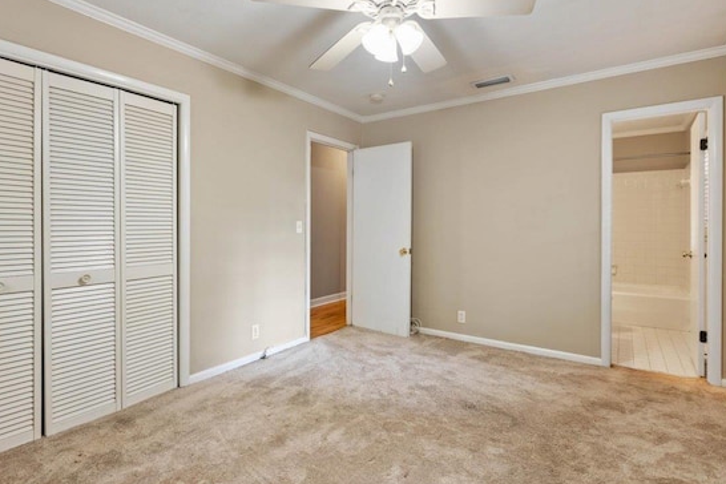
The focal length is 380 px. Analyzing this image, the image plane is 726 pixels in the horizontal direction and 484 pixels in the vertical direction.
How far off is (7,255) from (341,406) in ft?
6.77

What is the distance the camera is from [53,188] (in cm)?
213

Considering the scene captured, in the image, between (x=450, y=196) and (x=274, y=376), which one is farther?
(x=450, y=196)

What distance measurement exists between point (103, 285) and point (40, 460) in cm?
93

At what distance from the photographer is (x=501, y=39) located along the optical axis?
101 inches

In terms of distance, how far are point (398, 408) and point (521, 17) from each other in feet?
8.45

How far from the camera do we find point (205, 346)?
294cm

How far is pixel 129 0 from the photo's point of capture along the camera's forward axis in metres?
2.13

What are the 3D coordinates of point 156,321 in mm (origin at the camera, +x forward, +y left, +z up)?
(2648, 1437, -545)

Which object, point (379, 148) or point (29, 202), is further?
point (379, 148)

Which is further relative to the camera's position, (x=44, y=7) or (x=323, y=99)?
(x=323, y=99)

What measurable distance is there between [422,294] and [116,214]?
9.59 feet

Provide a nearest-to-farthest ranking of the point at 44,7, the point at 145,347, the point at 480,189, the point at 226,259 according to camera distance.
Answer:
1. the point at 44,7
2. the point at 145,347
3. the point at 226,259
4. the point at 480,189

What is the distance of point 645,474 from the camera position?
1.87m

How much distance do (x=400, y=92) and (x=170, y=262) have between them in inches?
100

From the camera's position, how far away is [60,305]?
218 centimetres

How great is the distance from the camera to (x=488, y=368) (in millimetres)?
3155

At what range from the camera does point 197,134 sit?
2.82 metres

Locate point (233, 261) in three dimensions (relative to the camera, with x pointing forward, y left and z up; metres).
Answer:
(3.13, 1.07, -0.15)

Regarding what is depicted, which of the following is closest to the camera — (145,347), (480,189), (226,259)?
(145,347)

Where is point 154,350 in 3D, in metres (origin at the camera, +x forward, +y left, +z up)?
(2.65, 1.44, -0.75)

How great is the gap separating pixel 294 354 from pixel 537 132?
3008mm

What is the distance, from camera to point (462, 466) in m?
1.92
